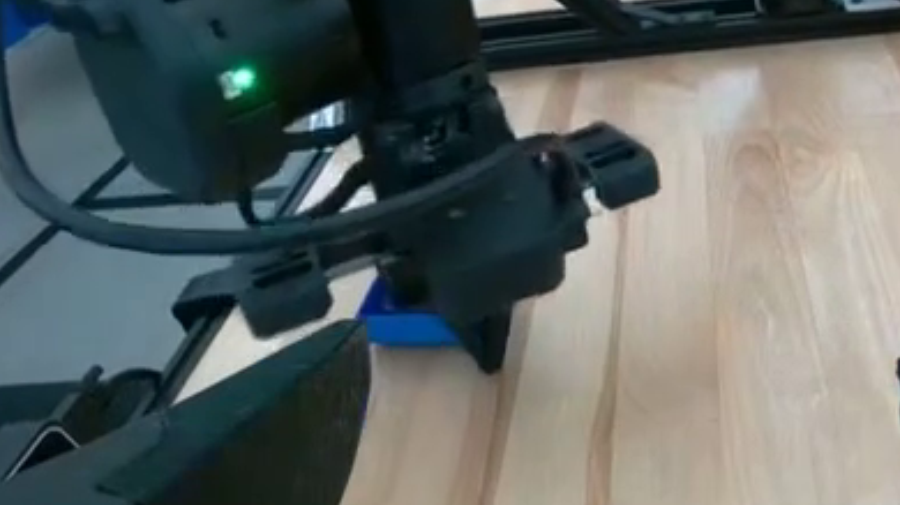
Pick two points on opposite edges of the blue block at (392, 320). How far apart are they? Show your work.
True size ≈ 4.2 cm
Endpoints: (363, 302), (433, 347)
Apparent size = √((433 - 363)² + (347 - 302)²) = 83 px
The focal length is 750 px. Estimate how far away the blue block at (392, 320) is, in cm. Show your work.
Distance = focal length · true size / apparent size = 750 · 4.2 / 83 = 38.0 cm
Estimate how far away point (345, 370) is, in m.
0.096
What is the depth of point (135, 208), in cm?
225.5
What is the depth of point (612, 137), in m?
0.324
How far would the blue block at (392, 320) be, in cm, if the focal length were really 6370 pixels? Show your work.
Distance = focal length · true size / apparent size = 6370 · 4.2 / 83 = 322.3 cm
